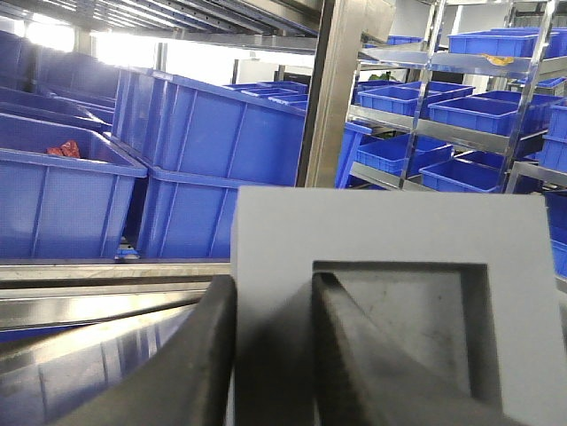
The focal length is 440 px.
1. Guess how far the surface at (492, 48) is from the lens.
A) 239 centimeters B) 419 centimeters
A
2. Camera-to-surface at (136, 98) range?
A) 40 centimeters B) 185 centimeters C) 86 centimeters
C
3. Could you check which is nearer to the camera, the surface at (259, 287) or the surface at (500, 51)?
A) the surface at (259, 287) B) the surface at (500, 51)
A
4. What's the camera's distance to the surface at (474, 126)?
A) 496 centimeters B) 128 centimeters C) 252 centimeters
C
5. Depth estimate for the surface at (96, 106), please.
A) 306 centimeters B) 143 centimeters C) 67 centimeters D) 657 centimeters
B
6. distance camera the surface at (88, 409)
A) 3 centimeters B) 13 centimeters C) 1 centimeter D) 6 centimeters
D
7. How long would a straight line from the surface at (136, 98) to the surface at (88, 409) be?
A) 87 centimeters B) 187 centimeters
A
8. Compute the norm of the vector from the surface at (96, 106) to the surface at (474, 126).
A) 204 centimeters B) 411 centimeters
A
